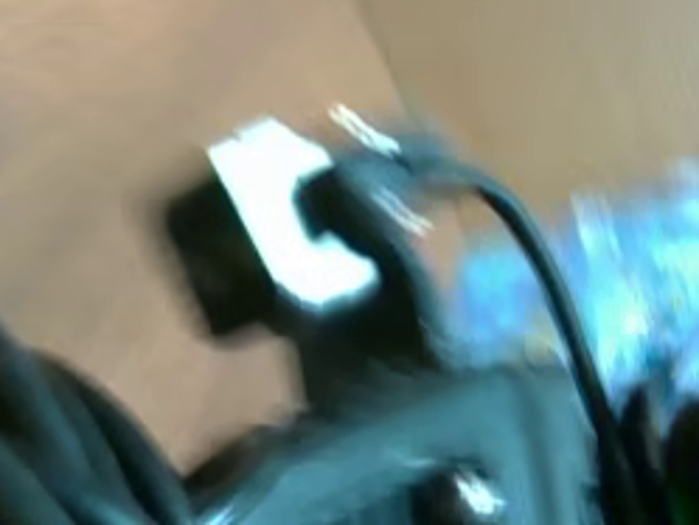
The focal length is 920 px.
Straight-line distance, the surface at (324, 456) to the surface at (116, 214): 35.5 centimeters.
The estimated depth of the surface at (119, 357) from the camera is 43.3 centimeters.
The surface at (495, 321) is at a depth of 93.1 centimeters.
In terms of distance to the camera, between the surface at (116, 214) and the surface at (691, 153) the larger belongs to the surface at (691, 153).
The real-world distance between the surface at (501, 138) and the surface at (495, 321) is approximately 17.6 centimeters.
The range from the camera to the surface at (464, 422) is 14.1 centimeters.
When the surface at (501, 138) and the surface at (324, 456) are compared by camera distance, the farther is the surface at (501, 138).
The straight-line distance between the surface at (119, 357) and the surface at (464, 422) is 32.0 centimeters.
